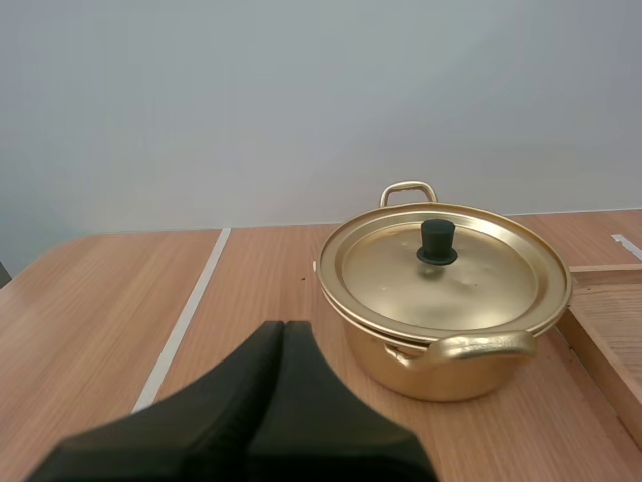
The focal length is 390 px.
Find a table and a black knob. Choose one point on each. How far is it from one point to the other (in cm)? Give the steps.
Table: pixel (101, 302), depth ≈ 37.8 cm
Black knob: pixel (436, 242), depth ≈ 26.3 cm
Offset in the image plane ≈ 30.0 cm
Depth offset = 37.8 - 26.3 = 11.5 cm
Distance = √(offset in the image plane² + depth offset²) = √(30.0² + 11.5²) = 32.1 cm
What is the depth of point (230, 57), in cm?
39.3
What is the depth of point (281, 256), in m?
0.435
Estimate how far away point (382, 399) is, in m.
0.265
